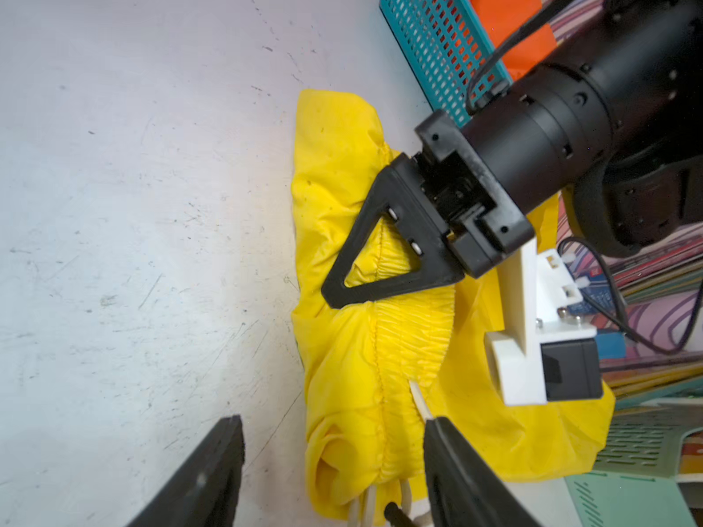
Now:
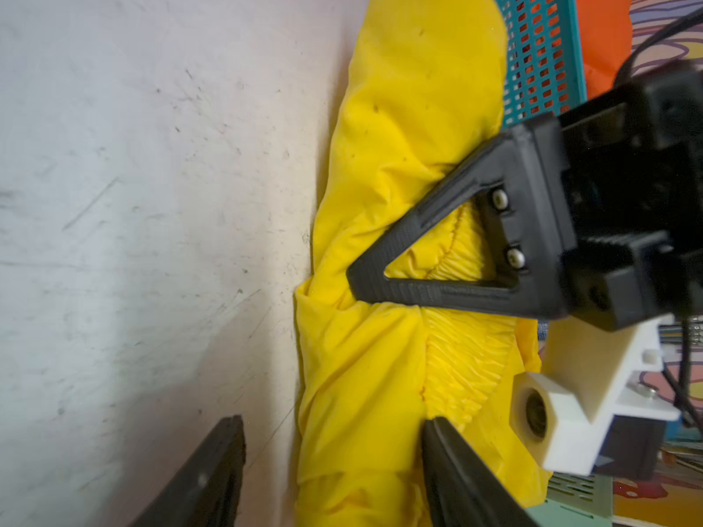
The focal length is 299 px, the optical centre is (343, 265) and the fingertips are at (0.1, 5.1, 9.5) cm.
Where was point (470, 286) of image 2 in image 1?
[400, 277]
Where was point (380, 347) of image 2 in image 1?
[339, 336]
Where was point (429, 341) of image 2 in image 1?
[377, 325]
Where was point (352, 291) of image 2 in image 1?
[328, 303]
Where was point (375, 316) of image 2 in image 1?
[336, 316]
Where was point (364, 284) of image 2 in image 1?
[333, 296]
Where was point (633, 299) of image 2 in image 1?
[477, 252]
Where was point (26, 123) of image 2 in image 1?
[115, 261]
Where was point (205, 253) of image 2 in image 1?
[216, 305]
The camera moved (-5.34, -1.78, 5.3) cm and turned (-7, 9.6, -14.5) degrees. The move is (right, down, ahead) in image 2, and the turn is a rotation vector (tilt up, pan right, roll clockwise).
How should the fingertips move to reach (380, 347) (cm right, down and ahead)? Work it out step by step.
Same point in image 1: (339, 336)
Lens distortion: small
Without the rotation = (339, 336) rotated by (7, -9.6, 14.5) degrees = (276, 290)
Disparity in x = 276 - 380 = -104 px
Pixels from centre = 276 - 343 = -67 px
Depth = (focal length · move right - pixels from centre · move ahead) / disparity = (299 · (-5.34) - (-67) · 5.3) / (-104) = (-1596.66 - (-355.1)) / (-104) = -1241.56 / (-104) = 11.9 cm
Right of the camera ≈ 1.4 cm
Down from the camera ≈ 3.0 cm
Offset = (right, down, depth) - fingertips = (1.4, 3.0, 11.9) - (0.1, 5.1, 9.5) = (1.3, -2.1, 2.4) cm
Between the fingers? no
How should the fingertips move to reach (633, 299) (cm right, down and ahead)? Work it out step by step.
Same point in image 1: (477, 252)
Lens distortion: small
Without the rotation = (477, 252) rotated by (7, -9.6, 14.5) degrees = (425, 243)
Disparity in x = 425 - 633 = -208 px
Pixels from centre = 425 - 343 = 82 px
Depth = (focal length · move right - pixels from centre · move ahead) / disparity = (299 · (-5.34) - 82 · 5.3) / (-208) = (-1596.66 - 434.6) / (-208) = -2031.26 / (-208) = 9.8 cm
Right of the camera = (x - centre x) · depth / focal length = (633 - 343) · 9.8 / 299 = 9.5 cm
Down from the camera = (y - centre y) · depth / focal length = (299 - 265) · 9.8 / 299 = 1.1 cm
Offset = (right, down, depth) - fingertips = (9.5, 1.1, 9.8) - (0.1, 5.1, 9.5) = (9.4, -4.0, 0.3) cm
Between the fingers? no
